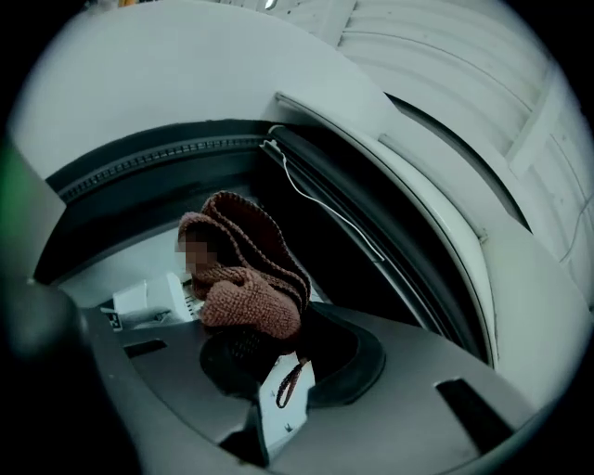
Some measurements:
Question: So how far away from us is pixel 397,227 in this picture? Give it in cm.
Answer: 17.5 cm

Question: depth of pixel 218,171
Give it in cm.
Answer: 27.5 cm

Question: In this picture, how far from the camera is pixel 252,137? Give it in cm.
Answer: 27.1 cm

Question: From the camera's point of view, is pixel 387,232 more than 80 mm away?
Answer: yes

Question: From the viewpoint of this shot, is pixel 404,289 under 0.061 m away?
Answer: no

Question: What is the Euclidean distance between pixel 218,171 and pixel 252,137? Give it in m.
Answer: 0.108 m

